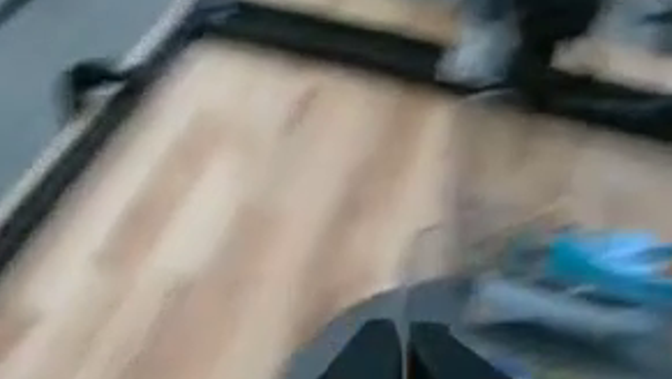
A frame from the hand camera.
> Work out how far pixel column 158, row 125 is from the camera's viewpoint. Report lengths in centimeters.
Close to 70.7 centimeters.
> Which of pixel column 585, row 116 and pixel column 125, row 329 is the camera farther from?
Pixel column 585, row 116.
> Pixel column 72, row 86 or pixel column 239, row 10: which one is farther away from the camera?
Pixel column 239, row 10 is the farther one.
